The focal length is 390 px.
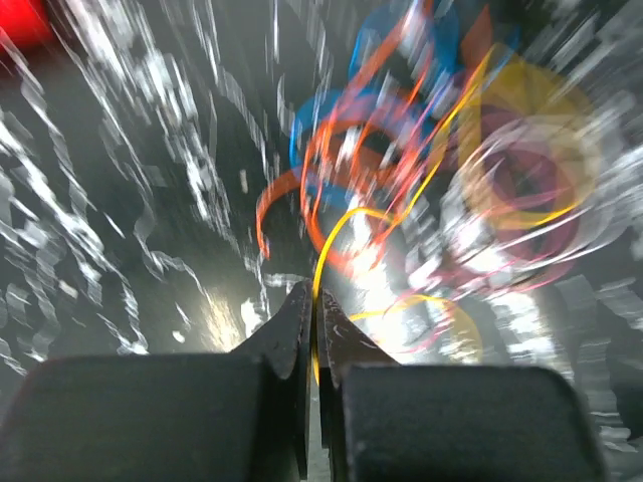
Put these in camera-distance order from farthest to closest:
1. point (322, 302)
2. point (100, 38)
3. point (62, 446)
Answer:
point (100, 38) > point (322, 302) > point (62, 446)

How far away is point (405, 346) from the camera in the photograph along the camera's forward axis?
0.30 m

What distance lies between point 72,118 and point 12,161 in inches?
2.23

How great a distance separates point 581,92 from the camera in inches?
11.90

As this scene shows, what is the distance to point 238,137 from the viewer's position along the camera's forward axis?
30.0cm

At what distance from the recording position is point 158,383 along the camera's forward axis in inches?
1.30

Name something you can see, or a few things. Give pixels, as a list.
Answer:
- yellow cable (336, 227)

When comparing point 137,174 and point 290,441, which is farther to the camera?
point 137,174

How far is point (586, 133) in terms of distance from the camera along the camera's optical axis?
11.90 inches

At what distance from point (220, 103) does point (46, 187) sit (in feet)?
0.49

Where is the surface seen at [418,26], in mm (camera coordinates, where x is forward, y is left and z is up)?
(301, -74, 169)

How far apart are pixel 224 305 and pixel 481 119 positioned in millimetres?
245

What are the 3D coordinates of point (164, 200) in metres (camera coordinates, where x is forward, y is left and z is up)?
(0.299, 0.122, 0.034)

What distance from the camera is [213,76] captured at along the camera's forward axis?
0.30 metres

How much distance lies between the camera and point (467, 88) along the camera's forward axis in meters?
0.30

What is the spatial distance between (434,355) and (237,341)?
0.15 m

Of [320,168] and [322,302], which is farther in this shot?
[320,168]

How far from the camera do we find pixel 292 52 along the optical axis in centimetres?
30.0
